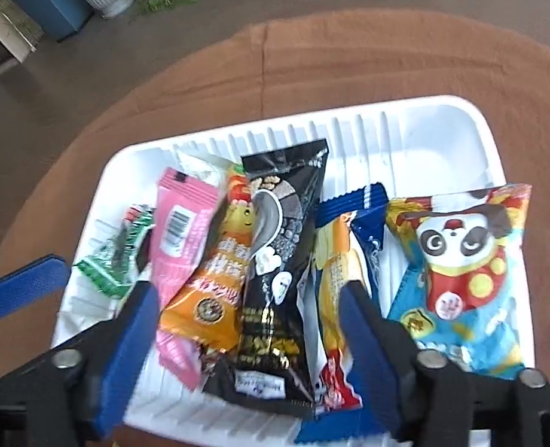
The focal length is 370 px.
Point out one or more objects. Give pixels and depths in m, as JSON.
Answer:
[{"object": "panda packet", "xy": [462, 270], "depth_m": 0.141}, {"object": "black packet", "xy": [283, 258], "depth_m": 0.168}]

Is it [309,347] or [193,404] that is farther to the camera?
[193,404]

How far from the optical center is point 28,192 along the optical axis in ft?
4.146

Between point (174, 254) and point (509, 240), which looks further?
point (174, 254)

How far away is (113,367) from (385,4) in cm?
128.8

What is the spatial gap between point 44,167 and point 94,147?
4.016 ft

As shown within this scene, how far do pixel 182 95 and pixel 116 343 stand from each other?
29.6 centimetres

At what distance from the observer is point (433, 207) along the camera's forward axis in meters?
0.162

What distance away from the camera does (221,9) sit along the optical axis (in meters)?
1.332

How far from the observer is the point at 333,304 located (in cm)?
15.7

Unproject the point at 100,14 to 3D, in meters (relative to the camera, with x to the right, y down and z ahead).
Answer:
(-1.097, -1.321, 1.861)

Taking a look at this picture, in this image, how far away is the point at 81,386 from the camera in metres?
0.065

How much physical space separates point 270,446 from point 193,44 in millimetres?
1411

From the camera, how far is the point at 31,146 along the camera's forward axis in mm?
1411

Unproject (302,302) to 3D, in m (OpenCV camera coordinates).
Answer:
(0.013, 0.037, 0.170)

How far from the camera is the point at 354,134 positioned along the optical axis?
0.226 metres

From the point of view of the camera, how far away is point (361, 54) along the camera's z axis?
0.903 feet

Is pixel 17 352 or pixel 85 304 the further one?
pixel 17 352
